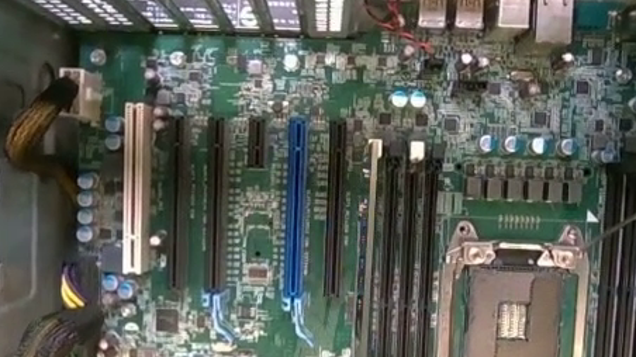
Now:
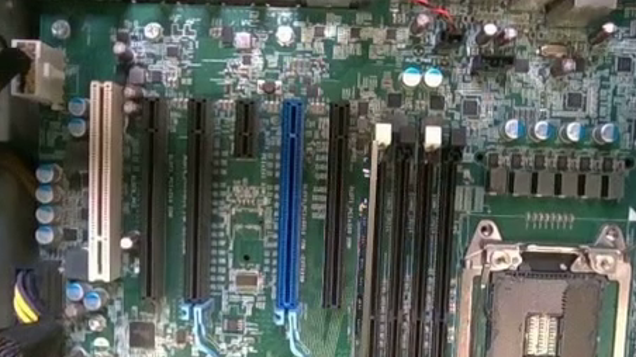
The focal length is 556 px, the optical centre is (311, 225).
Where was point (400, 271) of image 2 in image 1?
[390, 265]
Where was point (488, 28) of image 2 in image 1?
[465, 58]
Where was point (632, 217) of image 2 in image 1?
[590, 218]
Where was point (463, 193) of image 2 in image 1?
[444, 198]
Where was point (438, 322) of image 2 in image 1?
[422, 309]
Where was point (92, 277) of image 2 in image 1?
[125, 270]
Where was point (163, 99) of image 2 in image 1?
[186, 117]
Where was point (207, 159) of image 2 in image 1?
[224, 169]
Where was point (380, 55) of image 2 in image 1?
[373, 79]
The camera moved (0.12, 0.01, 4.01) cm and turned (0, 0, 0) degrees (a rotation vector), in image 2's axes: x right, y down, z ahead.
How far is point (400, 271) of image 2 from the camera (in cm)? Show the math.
Same point in image 1: (390, 265)
Lens distortion: small
Without the rotation = (390, 265) rotated by (0, 0, 0) degrees = (390, 265)
Parallax in x = 390 - 400 = -10 px
Pixels from centre = 390 - 311 = 79 px
Depth = (focal length · move right - pixels from centre · move ahead) / parallax = (556 · 0.12 - 79 · 4.01) / (-10) = (66.72 - 316.79) / (-10) = -250.07 / (-10) = 25.0 cm
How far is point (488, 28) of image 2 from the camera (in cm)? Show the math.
Same point in image 1: (465, 58)
Lens distortion: small
Without the rotation = (465, 58) rotated by (0, 0, 0) degrees = (465, 58)
Parallax in y = 58 - 28 = 30 px
Pixels from centre = 58 - 225 = -167 px
Depth = (focal length · move down - pixels from centre · move ahead) / parallax = (556 · 0.01 - (-167) · 4.01) / 30 = (5.56 - (-669.67)) / 30 = 675.23 / 30 = 22.5 cm
